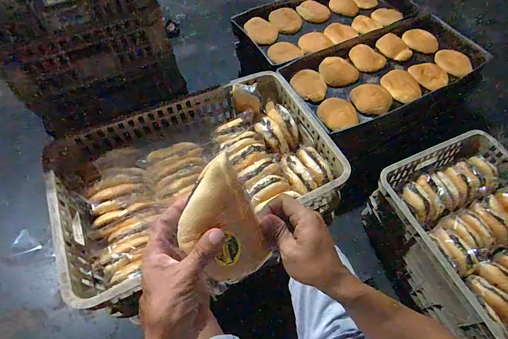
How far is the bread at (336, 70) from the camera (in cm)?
114.4
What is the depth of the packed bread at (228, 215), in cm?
32.5
